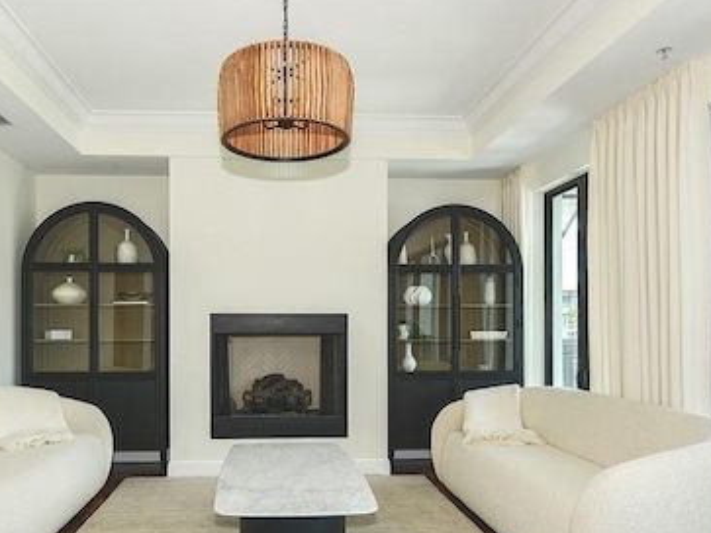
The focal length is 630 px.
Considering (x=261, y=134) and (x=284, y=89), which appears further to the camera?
(x=261, y=134)

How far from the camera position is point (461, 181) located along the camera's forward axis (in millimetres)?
5941

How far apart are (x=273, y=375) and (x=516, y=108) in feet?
8.54

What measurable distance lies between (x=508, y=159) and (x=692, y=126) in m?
1.96

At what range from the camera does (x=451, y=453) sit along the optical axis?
403 cm

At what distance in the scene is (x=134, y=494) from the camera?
3.96m

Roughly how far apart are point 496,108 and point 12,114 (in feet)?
10.3

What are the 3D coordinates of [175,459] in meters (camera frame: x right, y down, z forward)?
(-1.36, 1.45, 4.54)

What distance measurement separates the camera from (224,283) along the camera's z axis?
4749mm

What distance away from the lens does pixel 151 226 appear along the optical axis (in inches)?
212

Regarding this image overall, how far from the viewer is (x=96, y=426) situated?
13.1 ft

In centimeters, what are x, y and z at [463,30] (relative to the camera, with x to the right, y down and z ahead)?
(55, -123, 350)

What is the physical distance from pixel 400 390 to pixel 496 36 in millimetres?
2657

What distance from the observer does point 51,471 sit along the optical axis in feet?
10.0

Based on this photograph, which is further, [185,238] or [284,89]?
[185,238]

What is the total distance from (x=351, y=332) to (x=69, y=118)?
8.42ft

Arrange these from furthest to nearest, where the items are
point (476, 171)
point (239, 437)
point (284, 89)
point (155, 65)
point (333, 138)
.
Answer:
point (476, 171)
point (239, 437)
point (155, 65)
point (333, 138)
point (284, 89)

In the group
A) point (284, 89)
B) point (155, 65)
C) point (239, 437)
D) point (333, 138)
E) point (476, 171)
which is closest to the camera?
point (284, 89)

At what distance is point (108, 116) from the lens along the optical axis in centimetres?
459

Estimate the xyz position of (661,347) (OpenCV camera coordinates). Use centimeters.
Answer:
(155, 43, 338)

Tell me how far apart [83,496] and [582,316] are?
356 cm

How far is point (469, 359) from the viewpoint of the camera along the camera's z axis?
522 centimetres

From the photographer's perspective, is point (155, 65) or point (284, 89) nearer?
point (284, 89)
